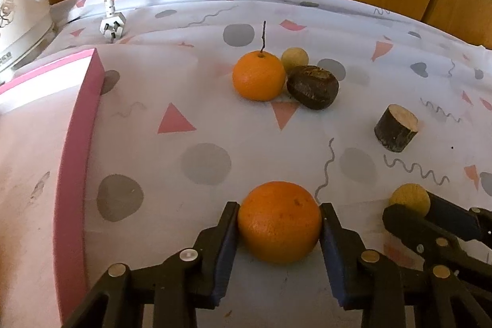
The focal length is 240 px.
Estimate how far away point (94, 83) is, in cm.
14.8
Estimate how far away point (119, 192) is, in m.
0.117
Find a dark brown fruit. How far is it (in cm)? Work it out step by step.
Position in the image: (314, 86)
Edge pixels: (289, 74), (335, 97)
Size in the image = sqrt((335 - 289)^2 + (97 - 74)^2) = 51 px
Physical size: about 4.1 cm
Depth = focal length * physical size / size in the image = 240 * 4.1 / 51 = 19.3 cm
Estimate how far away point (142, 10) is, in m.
0.273
